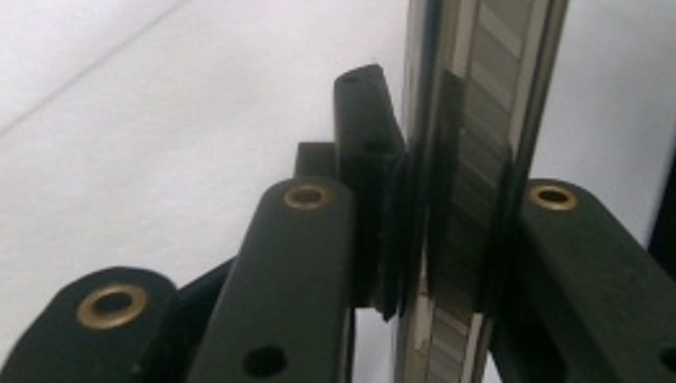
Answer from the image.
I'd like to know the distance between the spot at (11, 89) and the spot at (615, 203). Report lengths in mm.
224
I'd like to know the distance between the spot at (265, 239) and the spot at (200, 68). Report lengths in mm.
147
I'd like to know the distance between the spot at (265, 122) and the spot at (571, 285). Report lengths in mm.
150
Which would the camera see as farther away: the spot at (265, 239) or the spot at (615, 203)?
spot at (615, 203)
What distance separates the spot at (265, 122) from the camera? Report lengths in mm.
200
